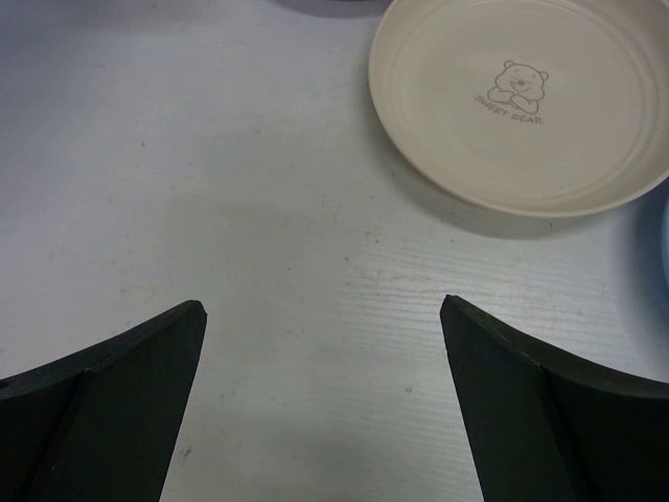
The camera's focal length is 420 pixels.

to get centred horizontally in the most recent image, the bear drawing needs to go left.
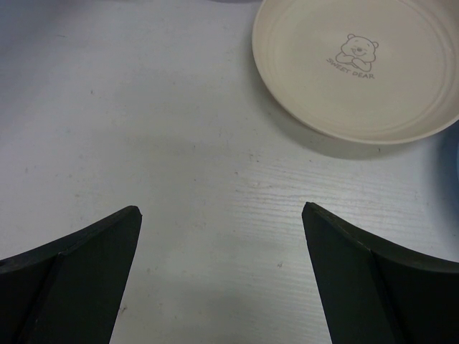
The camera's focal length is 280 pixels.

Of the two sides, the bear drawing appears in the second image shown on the right.
